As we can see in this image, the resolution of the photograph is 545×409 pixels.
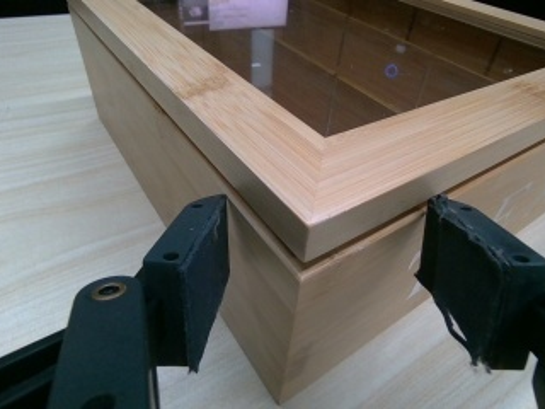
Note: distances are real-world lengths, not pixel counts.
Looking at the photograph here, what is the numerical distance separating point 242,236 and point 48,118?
0.780ft

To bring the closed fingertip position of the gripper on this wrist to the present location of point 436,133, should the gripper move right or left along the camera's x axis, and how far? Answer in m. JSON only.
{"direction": "right", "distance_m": 0.026}

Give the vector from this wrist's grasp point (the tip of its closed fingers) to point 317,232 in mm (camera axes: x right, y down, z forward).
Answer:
(-8, -2, -44)

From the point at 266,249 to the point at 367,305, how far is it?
1.68 inches

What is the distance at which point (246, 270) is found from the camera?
0.097 m

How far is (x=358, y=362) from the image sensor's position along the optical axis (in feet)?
0.471

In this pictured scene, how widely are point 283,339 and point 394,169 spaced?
4.9 cm

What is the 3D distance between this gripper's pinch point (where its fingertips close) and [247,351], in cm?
6.0

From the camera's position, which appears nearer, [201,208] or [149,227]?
[201,208]

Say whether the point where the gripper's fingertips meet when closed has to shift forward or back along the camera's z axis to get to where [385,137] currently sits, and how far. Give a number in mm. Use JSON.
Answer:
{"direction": "back", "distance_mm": 23}

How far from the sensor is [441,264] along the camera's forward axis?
83mm

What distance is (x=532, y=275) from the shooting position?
62 mm

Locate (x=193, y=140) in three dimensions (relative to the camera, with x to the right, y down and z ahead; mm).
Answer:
(-21, -17, 100)

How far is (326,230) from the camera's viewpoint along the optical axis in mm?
71

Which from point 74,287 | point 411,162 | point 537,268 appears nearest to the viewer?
point 537,268

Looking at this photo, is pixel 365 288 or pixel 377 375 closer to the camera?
pixel 365 288

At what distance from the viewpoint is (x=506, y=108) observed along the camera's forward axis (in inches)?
4.27

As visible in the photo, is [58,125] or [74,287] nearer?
[74,287]

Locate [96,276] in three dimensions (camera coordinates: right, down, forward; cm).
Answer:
(-7.8, 3.2, 16.9)

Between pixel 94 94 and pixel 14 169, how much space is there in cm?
6.7

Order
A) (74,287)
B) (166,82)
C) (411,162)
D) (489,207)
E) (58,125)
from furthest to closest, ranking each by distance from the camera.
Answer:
(58,125), (74,287), (489,207), (166,82), (411,162)

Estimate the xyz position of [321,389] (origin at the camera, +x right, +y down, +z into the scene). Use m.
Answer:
(0.018, 0.068, 0.135)

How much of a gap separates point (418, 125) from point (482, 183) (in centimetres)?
2.9

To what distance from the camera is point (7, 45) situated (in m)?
0.357

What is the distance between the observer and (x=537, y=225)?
0.678ft

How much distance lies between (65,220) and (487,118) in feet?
0.631

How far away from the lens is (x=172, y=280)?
0.067 metres
